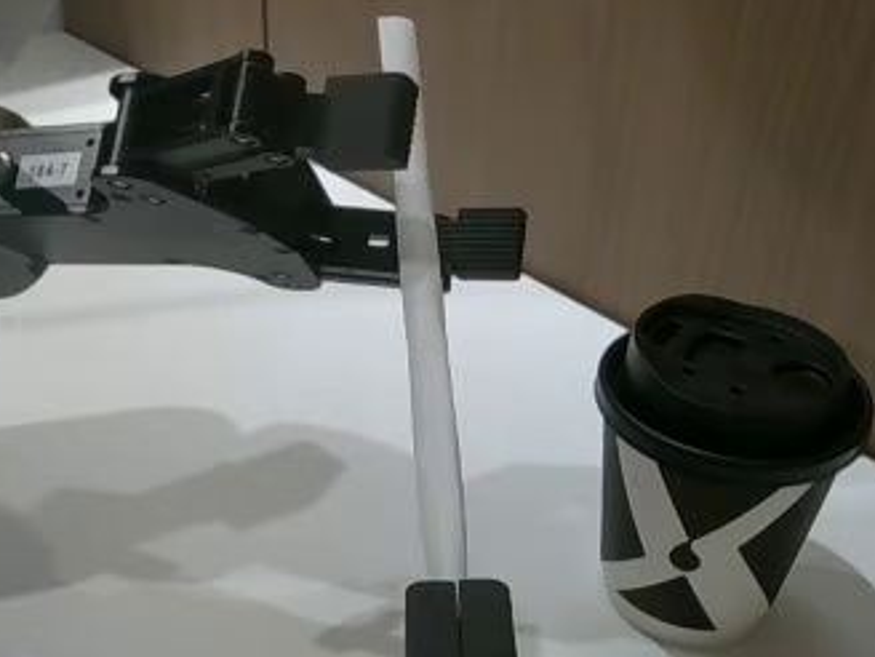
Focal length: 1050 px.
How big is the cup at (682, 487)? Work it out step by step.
True size ≈ 12.2 cm
Opposite edges: (616, 605), (782, 313)
Size in the image = sqrt((782 - 616)^2 + (605 - 313)^2) = 336 px
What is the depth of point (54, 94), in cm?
89.1
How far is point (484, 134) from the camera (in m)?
0.620
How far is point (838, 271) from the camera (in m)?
0.468
